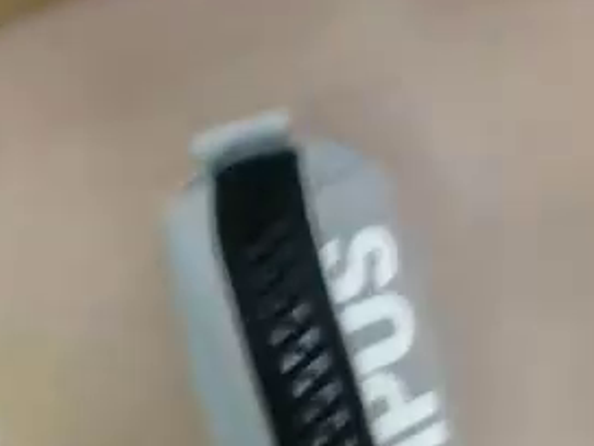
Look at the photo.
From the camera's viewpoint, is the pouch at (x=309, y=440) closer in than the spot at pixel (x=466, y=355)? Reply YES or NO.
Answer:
YES
